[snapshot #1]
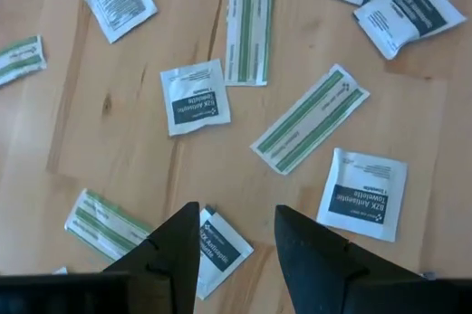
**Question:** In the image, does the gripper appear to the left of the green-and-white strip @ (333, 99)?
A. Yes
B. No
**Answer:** A

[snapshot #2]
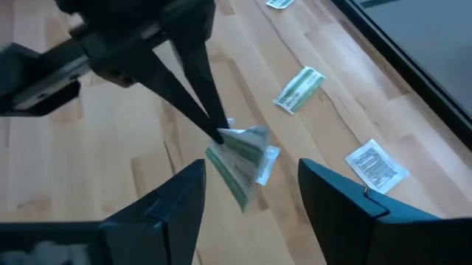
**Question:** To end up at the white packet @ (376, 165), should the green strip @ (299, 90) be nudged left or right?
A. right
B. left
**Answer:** A

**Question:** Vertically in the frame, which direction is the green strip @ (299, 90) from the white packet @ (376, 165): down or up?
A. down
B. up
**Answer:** B

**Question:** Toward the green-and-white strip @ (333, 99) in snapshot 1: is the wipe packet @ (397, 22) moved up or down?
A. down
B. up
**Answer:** A

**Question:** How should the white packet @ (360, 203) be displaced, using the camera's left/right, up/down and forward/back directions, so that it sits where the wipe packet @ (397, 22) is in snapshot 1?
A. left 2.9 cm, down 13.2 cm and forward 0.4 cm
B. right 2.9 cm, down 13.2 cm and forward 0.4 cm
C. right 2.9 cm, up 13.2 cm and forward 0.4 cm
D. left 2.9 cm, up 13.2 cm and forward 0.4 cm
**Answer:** C

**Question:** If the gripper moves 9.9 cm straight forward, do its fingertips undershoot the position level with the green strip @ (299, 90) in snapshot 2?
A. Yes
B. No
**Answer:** A

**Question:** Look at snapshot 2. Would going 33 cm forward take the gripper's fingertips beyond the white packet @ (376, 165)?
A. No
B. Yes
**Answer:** B

